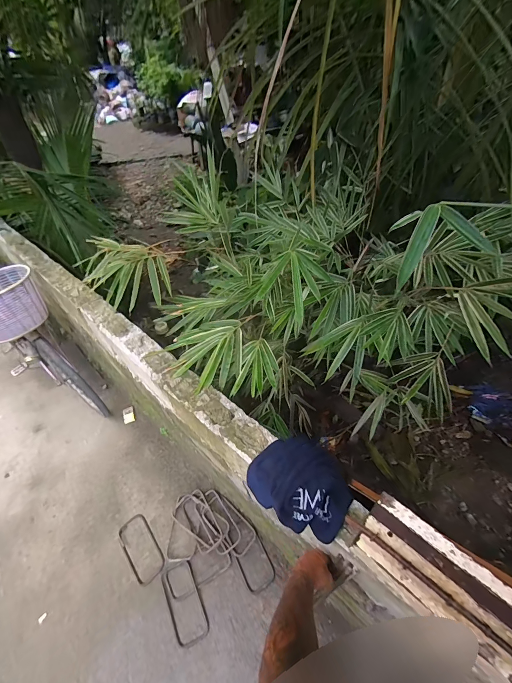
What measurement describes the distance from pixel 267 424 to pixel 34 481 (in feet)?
4.340

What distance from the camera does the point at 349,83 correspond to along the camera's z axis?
1.335 m

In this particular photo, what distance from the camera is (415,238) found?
0.587 metres

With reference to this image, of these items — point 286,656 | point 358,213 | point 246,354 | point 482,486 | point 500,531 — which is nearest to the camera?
point 286,656

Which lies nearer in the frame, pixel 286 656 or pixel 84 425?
pixel 286 656

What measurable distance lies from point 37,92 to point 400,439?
3.041m

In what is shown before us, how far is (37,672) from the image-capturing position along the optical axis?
3.434 ft

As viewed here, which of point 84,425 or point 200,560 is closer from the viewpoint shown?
point 200,560

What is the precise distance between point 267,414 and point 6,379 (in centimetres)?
186.2

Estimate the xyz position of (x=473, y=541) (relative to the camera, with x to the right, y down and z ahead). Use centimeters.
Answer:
(102.7, 94.4, 140.3)

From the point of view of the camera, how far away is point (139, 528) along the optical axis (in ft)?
4.361

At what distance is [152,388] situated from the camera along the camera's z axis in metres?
1.077

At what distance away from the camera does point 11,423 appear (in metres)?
1.732

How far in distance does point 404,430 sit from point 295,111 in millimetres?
1821

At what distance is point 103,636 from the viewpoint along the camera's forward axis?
110.9cm

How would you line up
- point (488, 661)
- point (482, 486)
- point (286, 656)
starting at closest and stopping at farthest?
point (286, 656) < point (488, 661) < point (482, 486)

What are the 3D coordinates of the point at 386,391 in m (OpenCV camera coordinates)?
(0.490, 0.187, 1.119)

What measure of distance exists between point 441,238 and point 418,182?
433 mm

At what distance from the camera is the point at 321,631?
105.0 cm

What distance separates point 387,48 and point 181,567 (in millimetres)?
1815

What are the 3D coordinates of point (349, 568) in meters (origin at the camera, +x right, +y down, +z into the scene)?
(0.191, 0.465, 0.607)

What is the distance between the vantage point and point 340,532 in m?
0.590

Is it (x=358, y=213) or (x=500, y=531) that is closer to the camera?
(x=358, y=213)
